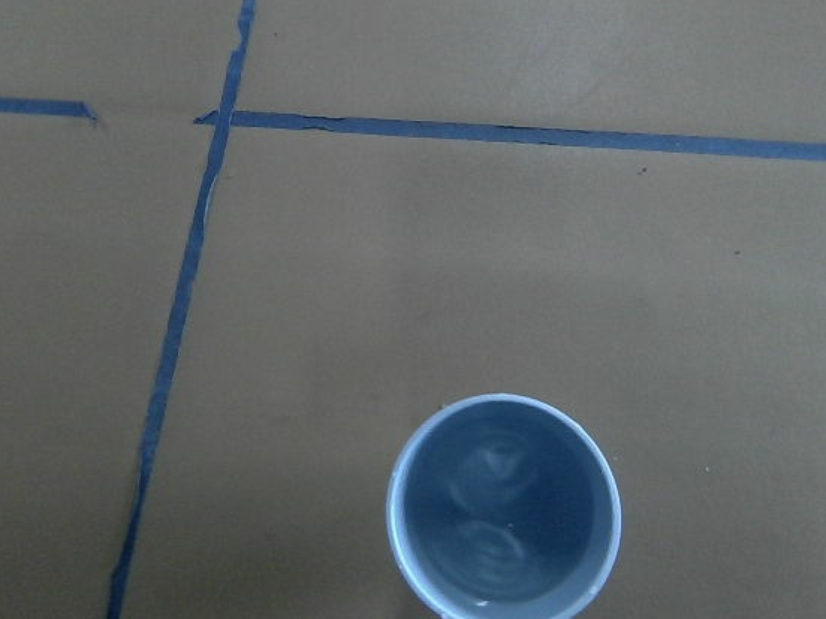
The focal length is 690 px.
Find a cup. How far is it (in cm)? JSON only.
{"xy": [503, 509], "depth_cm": 31.0}
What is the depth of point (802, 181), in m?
0.364
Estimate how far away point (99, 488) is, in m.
0.355
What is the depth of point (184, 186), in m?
0.398
